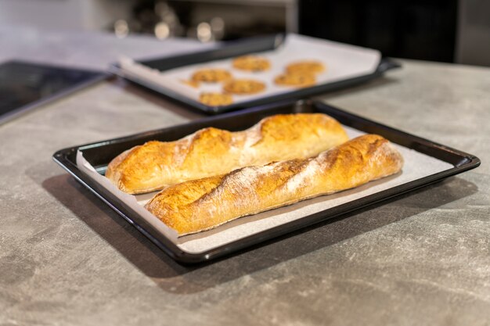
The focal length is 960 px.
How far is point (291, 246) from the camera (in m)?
1.104
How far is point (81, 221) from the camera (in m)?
1.176
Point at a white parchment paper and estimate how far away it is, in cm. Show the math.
Pixel: (280, 213)
Edge pixels: (92, 179), (452, 166)
Apparent size = sqrt((452 - 92)**2 + (179 - 166)**2) = 360 px
Physical size ~ 43.4 cm
Depth = focal length * physical size / apparent size = 960 * 43.4 / 360 = 115.7 cm
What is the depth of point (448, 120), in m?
1.515
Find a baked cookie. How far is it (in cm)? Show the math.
Pixel: (295, 80)
Edge pixels: (274, 80), (315, 80)
Apparent size = 315 - 274 = 41 px
Physical size ~ 7.7 cm
Depth = focal length * physical size / apparent size = 960 * 7.7 / 41 = 180.3 cm
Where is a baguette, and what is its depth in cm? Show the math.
Pixel: (274, 184)
Edge pixels: (154, 214), (398, 153)
Apparent size = sqrt((398 - 154)**2 + (214 - 153)**2) = 252 px
Physical size ~ 30.2 cm
Depth = focal length * physical size / apparent size = 960 * 30.2 / 252 = 115.0 cm
